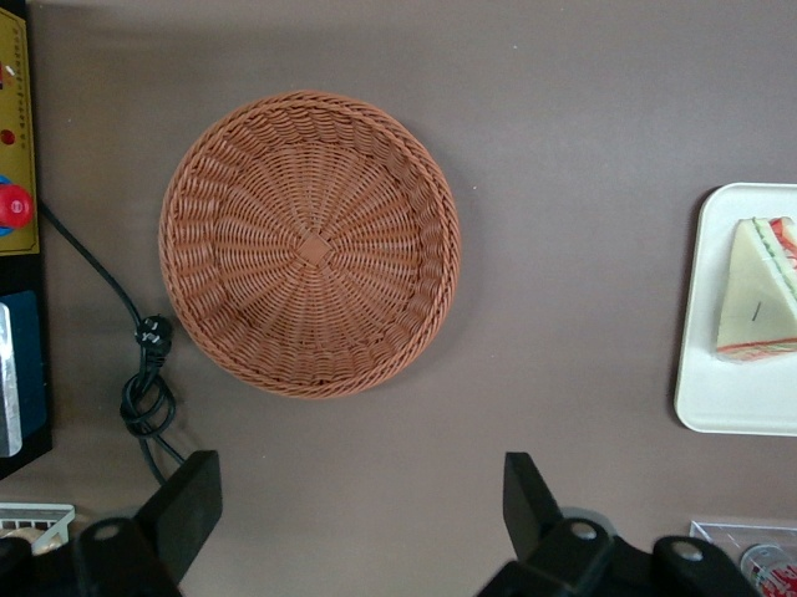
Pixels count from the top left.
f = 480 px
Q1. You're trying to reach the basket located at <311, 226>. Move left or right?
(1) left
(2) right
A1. 1

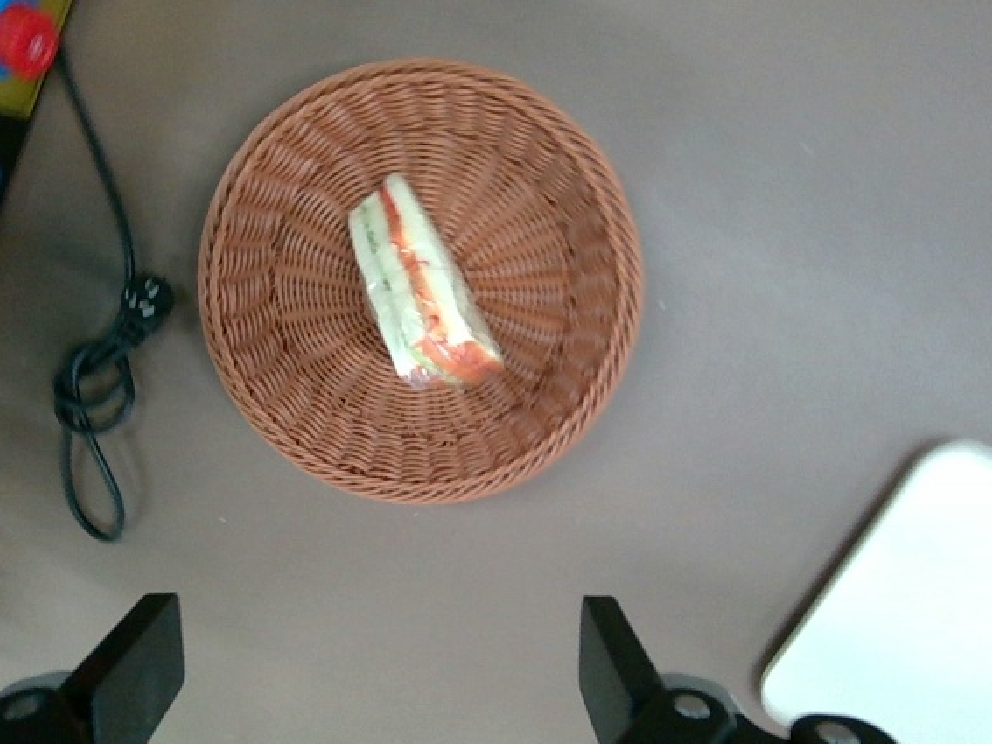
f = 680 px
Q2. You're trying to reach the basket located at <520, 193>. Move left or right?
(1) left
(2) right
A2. 2

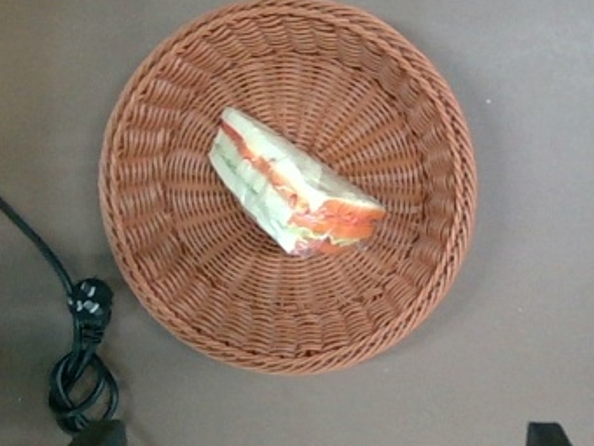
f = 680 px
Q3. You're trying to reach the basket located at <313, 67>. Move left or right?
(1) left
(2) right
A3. 1

